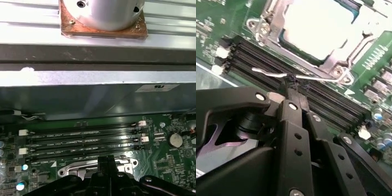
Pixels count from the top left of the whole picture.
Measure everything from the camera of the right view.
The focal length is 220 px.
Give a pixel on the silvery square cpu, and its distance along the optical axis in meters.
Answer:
[319,21], 0.163 meters

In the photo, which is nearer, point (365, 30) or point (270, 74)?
point (365, 30)

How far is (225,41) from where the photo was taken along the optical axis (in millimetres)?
180

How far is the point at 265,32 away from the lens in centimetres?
18.0

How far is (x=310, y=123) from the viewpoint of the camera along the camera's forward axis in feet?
0.389

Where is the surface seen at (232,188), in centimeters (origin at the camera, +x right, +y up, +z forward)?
(-1.8, -2.6, 6.1)

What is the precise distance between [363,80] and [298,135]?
0.117m

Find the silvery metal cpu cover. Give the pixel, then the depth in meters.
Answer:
(268, 8), 0.168 meters

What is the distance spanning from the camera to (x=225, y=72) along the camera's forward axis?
0.204 metres

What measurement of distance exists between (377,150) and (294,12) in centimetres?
16.2

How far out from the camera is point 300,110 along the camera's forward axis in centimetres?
12.3

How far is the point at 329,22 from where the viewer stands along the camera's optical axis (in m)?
0.163

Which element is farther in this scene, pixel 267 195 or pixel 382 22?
pixel 382 22

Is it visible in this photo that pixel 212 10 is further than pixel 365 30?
Yes

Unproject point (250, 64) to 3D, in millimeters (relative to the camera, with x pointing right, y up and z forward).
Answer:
(-42, 32, 206)

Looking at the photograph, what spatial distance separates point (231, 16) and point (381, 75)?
0.433 ft

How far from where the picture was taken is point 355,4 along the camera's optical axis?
154 millimetres

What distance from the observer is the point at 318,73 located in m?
0.196

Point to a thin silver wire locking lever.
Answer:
(264, 72)

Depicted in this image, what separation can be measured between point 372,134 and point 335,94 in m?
0.059
